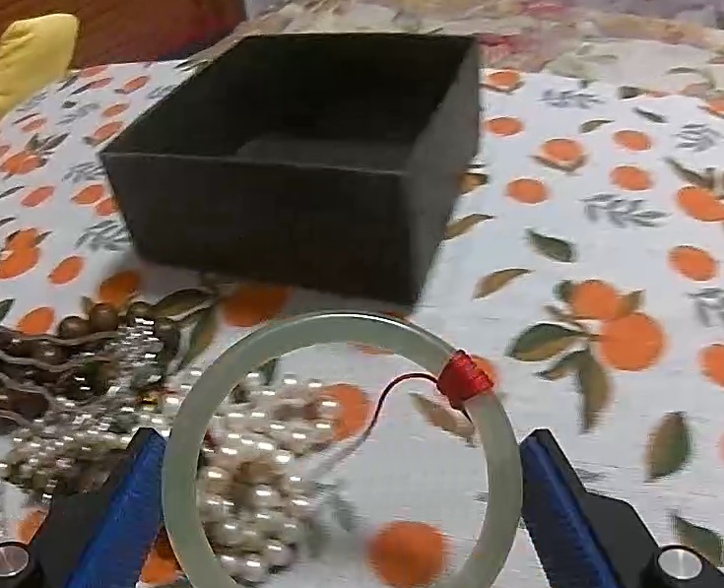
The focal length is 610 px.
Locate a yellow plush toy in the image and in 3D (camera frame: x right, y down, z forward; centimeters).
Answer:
[12,76], at (-39.4, -24.6, 57.2)

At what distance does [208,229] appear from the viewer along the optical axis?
0.751 feet

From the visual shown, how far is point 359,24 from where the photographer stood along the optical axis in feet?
4.005

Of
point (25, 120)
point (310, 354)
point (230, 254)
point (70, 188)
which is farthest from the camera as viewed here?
point (25, 120)

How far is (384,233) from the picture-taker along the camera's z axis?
7.82 inches

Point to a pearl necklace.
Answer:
(248, 490)

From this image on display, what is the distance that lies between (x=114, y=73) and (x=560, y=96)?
1.188ft

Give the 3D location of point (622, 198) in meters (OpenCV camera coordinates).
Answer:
(0.118, -0.043, 0.255)

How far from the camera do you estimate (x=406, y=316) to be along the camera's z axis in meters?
0.217

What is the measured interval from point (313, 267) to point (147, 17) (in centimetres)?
115.5

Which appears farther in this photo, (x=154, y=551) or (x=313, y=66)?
(x=313, y=66)

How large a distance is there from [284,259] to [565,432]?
0.118m

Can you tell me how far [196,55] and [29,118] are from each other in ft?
2.644

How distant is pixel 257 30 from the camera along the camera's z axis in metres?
1.217

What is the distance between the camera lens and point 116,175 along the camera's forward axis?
8.82 inches

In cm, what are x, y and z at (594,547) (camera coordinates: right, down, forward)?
(3.6, 3.8, 8.2)

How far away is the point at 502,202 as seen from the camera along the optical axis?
0.262 meters

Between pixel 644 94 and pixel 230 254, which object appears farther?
pixel 644 94

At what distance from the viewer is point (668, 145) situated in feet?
0.933

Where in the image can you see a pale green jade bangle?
(338, 490)
